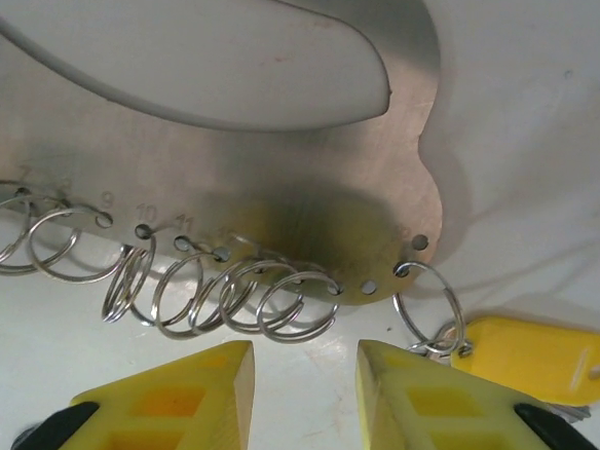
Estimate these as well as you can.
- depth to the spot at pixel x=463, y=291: 0.109 metres
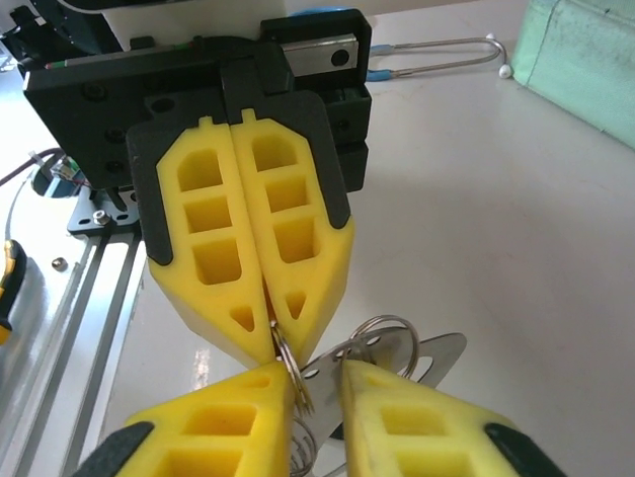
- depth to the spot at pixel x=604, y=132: 0.352 metres
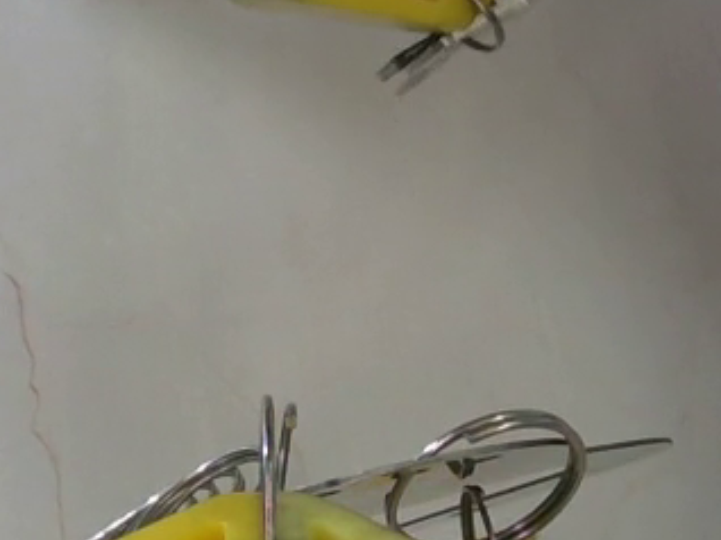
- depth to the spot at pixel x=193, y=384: 0.253 metres
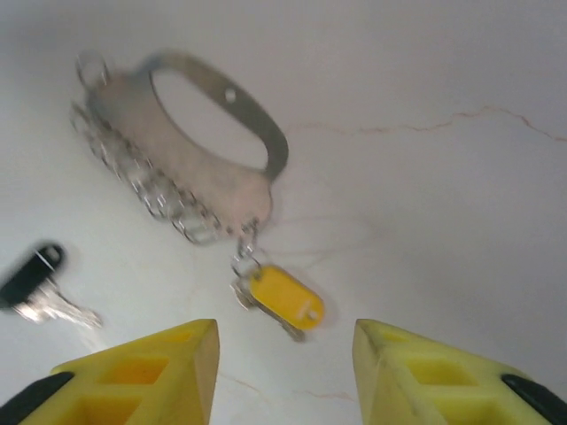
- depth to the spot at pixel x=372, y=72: 0.236 metres
